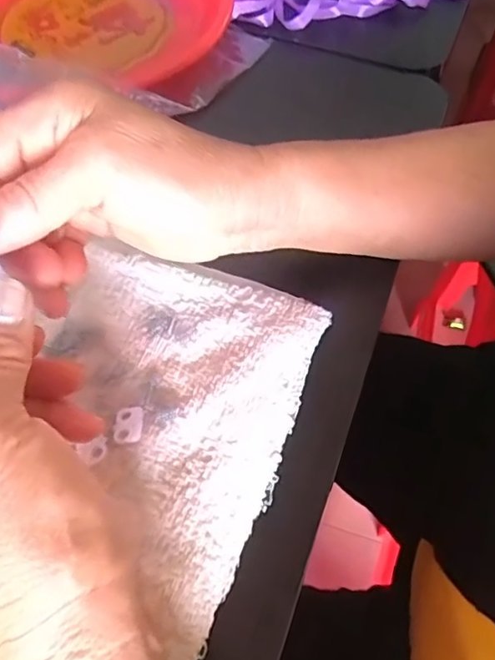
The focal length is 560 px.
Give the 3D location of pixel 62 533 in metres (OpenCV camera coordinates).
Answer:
(-0.053, 0.059, 0.191)

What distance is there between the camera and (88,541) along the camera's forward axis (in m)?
0.195

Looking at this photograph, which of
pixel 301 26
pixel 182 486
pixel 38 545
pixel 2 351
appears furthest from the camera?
pixel 301 26

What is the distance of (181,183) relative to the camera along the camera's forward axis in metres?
0.229

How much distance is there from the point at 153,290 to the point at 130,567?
152mm

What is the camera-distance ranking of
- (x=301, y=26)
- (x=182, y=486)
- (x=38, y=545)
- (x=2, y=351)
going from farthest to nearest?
(x=301, y=26)
(x=182, y=486)
(x=2, y=351)
(x=38, y=545)

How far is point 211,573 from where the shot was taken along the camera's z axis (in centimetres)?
25.4

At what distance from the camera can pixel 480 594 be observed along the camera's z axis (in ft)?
0.905

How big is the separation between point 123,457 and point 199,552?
55mm

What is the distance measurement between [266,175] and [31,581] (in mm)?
169

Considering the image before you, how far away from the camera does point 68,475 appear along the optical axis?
201 millimetres

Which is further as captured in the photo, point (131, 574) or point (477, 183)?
point (477, 183)

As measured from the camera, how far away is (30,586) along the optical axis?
0.185m

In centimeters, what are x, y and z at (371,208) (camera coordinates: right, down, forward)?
(6.3, -6.2, 27.1)

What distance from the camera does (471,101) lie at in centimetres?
135.9

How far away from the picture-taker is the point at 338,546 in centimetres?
96.5

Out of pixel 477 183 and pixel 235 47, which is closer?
pixel 477 183

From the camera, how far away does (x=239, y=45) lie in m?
0.434

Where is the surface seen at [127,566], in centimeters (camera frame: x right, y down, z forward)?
(-3.6, 7.5, 20.4)

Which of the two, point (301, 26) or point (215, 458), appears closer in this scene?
point (215, 458)

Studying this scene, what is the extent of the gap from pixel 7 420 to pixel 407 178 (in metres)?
0.203

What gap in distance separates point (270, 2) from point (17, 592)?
1.452 feet

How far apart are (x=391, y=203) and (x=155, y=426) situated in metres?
0.157
